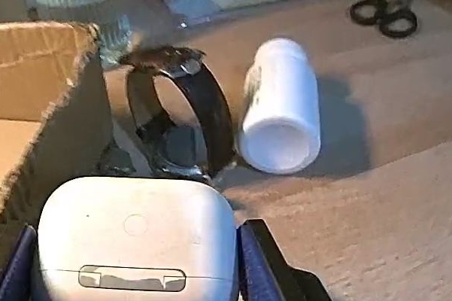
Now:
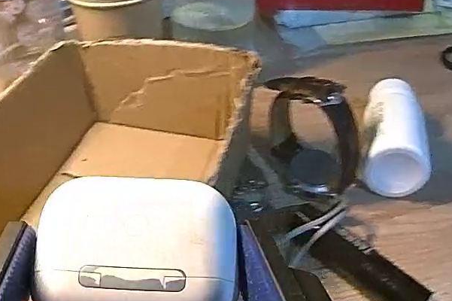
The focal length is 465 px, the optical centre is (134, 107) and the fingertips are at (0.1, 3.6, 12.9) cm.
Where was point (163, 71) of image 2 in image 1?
[12, 56]
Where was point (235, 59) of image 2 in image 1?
[79, 34]
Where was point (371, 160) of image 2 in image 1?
[245, 134]
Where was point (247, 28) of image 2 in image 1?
[120, 1]
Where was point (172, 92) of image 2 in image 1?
[25, 78]
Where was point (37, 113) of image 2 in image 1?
out of view
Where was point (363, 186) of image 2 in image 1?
[245, 164]
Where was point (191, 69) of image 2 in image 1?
[39, 51]
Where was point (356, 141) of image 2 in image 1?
[225, 114]
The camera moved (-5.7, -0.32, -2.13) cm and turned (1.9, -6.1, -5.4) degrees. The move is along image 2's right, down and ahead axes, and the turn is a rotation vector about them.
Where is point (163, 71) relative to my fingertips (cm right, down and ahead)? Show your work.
In image 1: (12, 56)
Lens distortion: small
With the camera's turn undone = (12, 56) rotated by (-1.9, 6.1, 5.4) degrees = (68, 64)
Parallax in x = 68 − 163 = -95 px
Pixels from centre = 68 − 134 = -66 px
Depth = (focal length × move right − pixels from centre × move ahead) / parallax = (465 × (-5.7) − (-66) × (-2.13)) / (-95) = (-2650.5 − 140.58) / (-95) = -2791.08 / (-95) = 29.4 cm
Right of the camera = (x − centre x) × depth / focal length = (163 − 134) × 29.4 / 465 = 1.8 cm
Down from the camera = (y − centre y) × depth / focal length = (71 − 107) × 29.4 / 465 = -2.3 cm
From the fingertips = (right, down, depth) − fingertips = (1.8, -2.3, 29.4) − (0.1, 3.6, 12.9) = (1.7, -5.9, 16.5) cm
Would the fingertips close on that exact spot? no
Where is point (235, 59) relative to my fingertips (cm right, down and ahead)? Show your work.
In image 1: (79, 34)
Lens distortion: small
With the camera's turn undone = (79, 34) rotated by (-1.9, 6.1, 5.4) degrees = (135, 48)
Parallax in x = 135 − 235 = -100 px
Pixels from centre = 135 − 134 = 1 px
Depth = (focal length × move right − pixels from centre × move ahead) / parallax = (465 × (-5.7) − 1 × (-2.13)) / (-100) = (-2650.5 − (-2.13)) / (-100) = -2648.37 / (-100) = 26.5 cm
Right of the camera ≈ 5.9 cm
Down from the camera ≈ -2.8 cm
From the fingertips = (right, down, depth) − fingertips = (5.9, -2.8, 26.5) − (0.1, 3.6, 12.9) = (5.8, -6.4, 13.6) cm
Would the fingertips close on that exact spot? no
